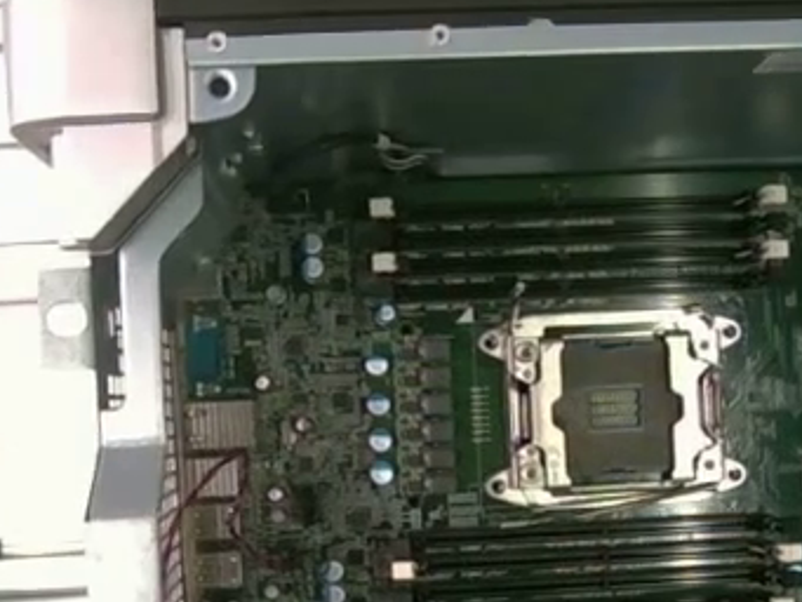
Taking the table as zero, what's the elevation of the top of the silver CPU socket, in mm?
Its top is 21 mm up.
